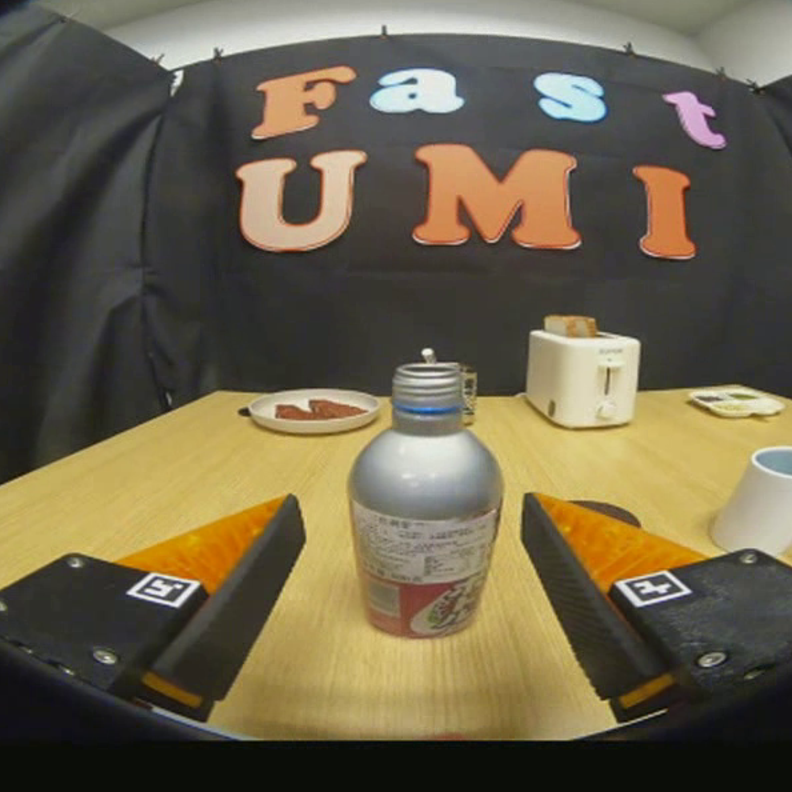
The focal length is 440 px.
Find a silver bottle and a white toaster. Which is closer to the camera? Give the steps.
Silver bottle: at (426, 503), depth ≈ 16.0 cm
White toaster: at (582, 376), depth ≈ 54.5 cm
Depths: 16.0 < 54.5
Answer: silver bottle
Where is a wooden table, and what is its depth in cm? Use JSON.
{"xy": [99, 494], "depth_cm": 32.3}
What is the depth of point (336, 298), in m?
0.855
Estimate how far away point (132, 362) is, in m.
0.866
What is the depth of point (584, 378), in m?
0.542
